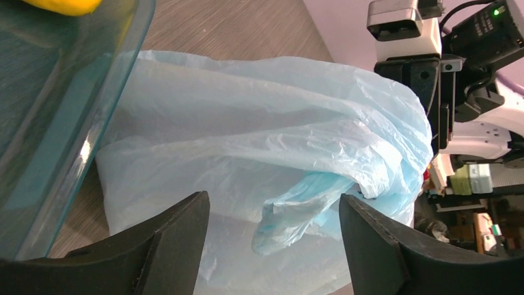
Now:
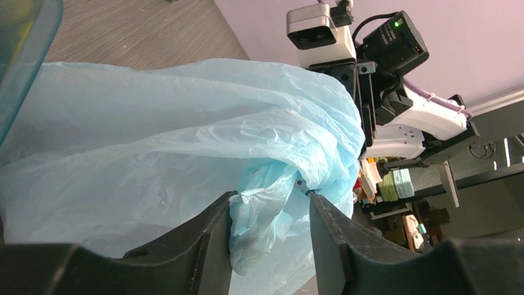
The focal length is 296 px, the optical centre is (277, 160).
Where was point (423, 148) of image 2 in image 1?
[507, 150]
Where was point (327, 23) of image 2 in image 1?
[413, 16]
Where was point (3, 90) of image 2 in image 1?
[108, 81]
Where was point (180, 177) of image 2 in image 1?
[248, 172]
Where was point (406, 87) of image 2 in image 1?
[498, 81]
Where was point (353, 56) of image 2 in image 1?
[438, 51]
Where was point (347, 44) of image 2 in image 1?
[433, 38]
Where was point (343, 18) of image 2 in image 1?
[432, 10]
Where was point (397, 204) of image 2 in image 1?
[470, 199]
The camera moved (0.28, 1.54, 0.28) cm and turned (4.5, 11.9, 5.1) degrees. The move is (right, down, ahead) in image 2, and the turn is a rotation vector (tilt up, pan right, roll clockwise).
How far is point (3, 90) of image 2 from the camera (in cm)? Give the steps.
Match in image 1: (108, 81)
Lens distortion: small
With the camera's turn undone = (108, 81) rotated by (-4.5, -11.9, -5.1) degrees = (11, 115)
Parallax in y = 115 - 90 = 25 px
Pixels from centre = 115 - 160 = -45 px
Depth = (focal length * move down - pixels from centre * move ahead) / parallax = (296 * 1.54 - (-45) * 0.28) / 25 = (455.84 - (-12.6)) / 25 = 468.44 / 25 = 18.7 cm
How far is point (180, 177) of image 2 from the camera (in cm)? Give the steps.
Match in image 1: (248, 172)
Lens distortion: small
With the camera's turn undone = (248, 172) rotated by (-4.5, -11.9, -5.1) degrees = (186, 202)
Parallax in y = 202 - 177 = 25 px
Pixels from centre = 202 - 160 = 42 px
Depth = (focal length * move down - pixels from centre * move ahead) / parallax = (296 * 1.54 - 42 * 0.28) / 25 = (455.84 - 11.76) / 25 = 444.08 / 25 = 17.8 cm
